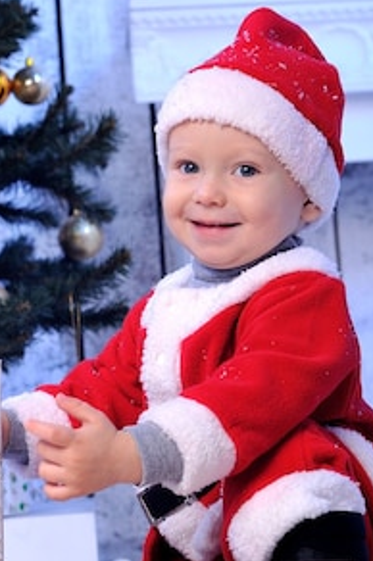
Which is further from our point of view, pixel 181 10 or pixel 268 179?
pixel 181 10

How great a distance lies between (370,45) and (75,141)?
1.92 ft

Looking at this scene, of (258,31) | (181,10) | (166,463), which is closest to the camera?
(166,463)

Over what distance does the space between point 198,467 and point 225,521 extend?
120 millimetres

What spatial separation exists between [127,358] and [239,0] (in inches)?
50.1

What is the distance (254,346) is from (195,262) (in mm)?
208

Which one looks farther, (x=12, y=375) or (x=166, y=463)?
(x=12, y=375)

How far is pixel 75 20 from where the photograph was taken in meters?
2.94

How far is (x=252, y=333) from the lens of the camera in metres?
1.28

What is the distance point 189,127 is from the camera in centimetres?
139

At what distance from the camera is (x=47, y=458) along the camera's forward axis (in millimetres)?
1143

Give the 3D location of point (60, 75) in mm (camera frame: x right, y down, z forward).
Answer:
(-256, -416, 2926)

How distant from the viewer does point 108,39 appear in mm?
2938

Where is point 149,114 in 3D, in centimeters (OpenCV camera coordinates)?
(-8, -34, 292)

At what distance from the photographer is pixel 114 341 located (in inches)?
59.2

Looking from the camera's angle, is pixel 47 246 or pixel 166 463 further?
pixel 47 246

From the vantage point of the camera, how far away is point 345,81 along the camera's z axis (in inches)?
102

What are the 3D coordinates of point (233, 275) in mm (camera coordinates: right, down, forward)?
(46, -5, 1399)

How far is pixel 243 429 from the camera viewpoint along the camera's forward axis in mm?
1203

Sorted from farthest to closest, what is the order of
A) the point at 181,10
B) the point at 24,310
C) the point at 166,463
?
the point at 181,10 → the point at 24,310 → the point at 166,463

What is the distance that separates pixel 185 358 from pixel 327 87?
0.31m

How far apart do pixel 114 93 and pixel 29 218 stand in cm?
52

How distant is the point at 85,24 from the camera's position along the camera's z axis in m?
2.94
